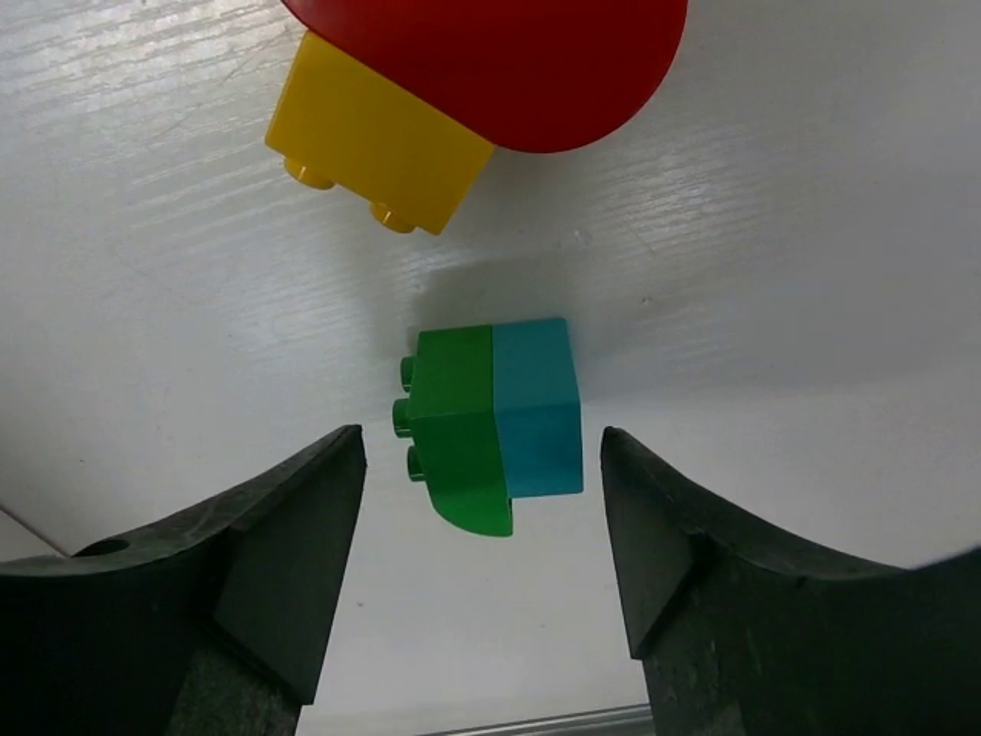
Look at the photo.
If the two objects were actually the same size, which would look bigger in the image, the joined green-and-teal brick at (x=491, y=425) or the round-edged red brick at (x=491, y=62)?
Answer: the round-edged red brick
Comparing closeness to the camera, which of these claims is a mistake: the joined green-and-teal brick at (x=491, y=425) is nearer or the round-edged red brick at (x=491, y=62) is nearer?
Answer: the joined green-and-teal brick is nearer
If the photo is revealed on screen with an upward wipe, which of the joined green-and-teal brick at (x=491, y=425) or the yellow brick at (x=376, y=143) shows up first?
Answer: the joined green-and-teal brick
